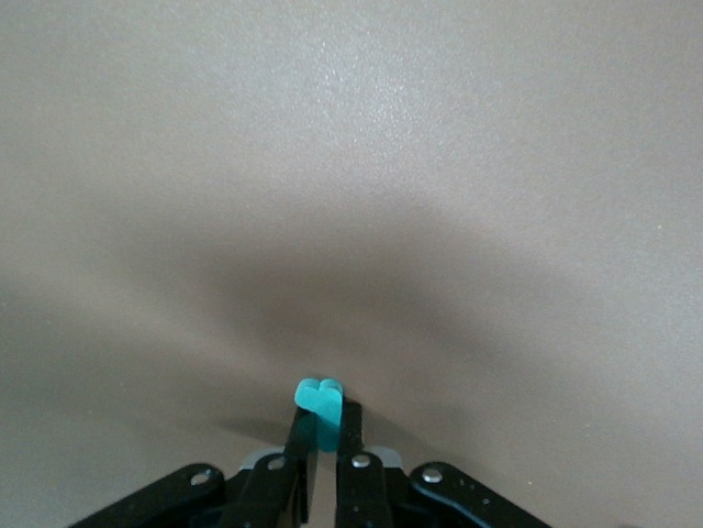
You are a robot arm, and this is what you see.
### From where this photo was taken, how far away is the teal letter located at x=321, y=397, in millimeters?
149

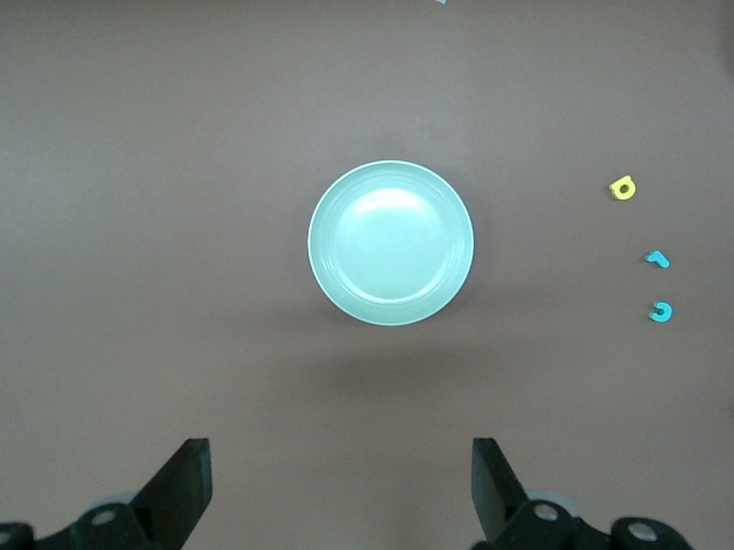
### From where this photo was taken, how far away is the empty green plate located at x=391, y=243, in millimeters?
551

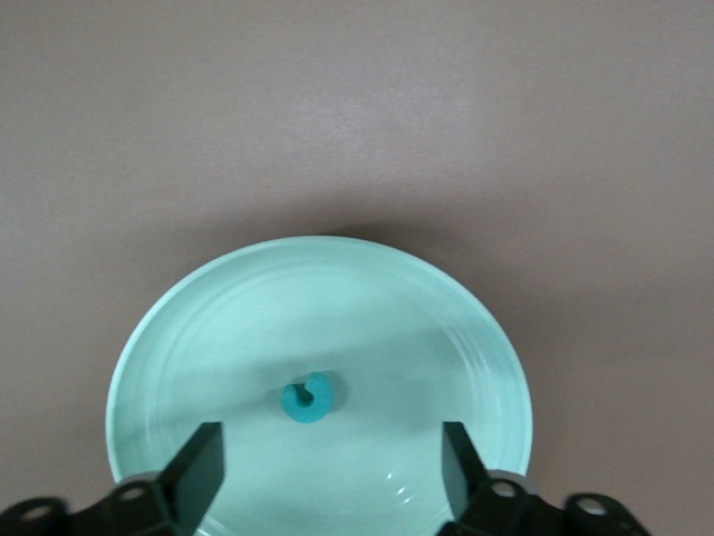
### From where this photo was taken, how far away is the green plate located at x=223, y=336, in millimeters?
209

